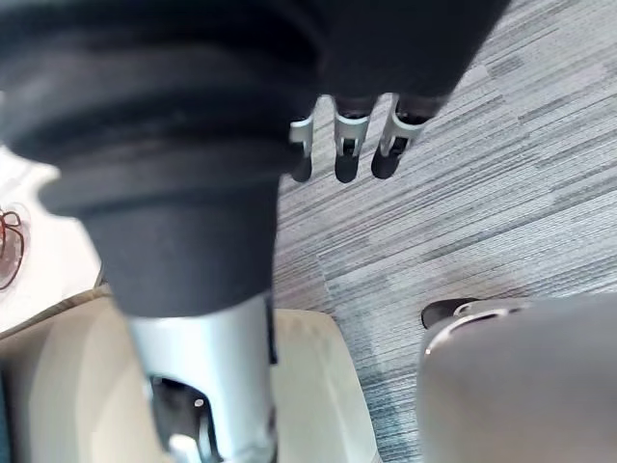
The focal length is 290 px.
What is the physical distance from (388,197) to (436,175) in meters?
0.098

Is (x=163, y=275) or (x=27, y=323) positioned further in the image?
(x=27, y=323)

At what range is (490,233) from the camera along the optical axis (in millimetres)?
522

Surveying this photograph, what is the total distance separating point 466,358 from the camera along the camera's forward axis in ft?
0.551

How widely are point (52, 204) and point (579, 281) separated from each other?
64.0 centimetres

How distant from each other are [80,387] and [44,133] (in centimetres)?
18.3

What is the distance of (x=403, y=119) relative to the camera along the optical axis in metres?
0.120

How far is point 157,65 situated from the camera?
4.0cm

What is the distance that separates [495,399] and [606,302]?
0.300 feet

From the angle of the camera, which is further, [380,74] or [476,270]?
[476,270]

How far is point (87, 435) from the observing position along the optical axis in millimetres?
160

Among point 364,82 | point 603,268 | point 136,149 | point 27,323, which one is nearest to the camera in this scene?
point 136,149

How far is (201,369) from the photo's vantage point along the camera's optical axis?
0.063m

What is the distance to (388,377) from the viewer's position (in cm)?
53.5

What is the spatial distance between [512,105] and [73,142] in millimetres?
714

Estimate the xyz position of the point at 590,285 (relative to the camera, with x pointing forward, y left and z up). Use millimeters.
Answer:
(452, -456, -68)

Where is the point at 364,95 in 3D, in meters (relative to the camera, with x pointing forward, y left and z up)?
(0.071, -0.016, 0.036)

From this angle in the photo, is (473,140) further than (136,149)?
Yes

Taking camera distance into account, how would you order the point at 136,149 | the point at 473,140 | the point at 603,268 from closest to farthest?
the point at 136,149
the point at 603,268
the point at 473,140

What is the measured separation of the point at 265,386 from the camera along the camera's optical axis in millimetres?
75

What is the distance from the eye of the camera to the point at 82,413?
0.536ft

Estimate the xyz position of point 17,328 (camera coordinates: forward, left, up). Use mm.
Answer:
(182, 179, -54)

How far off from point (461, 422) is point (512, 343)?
0.163 feet
